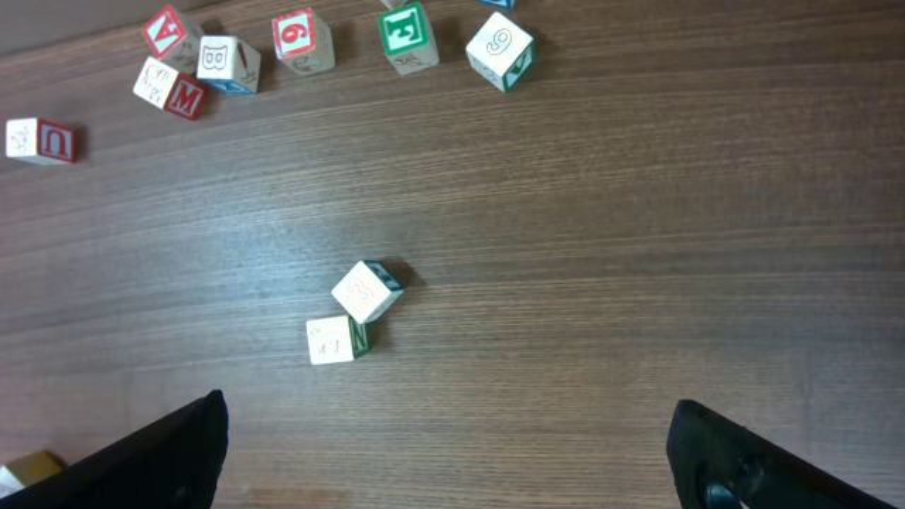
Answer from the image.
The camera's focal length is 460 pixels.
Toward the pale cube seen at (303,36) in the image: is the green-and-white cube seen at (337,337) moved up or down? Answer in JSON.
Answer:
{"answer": "up"}
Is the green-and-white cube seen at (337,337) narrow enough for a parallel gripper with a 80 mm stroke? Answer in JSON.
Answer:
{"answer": true}
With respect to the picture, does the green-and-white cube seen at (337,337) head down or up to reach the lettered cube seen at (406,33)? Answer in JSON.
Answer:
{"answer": "up"}
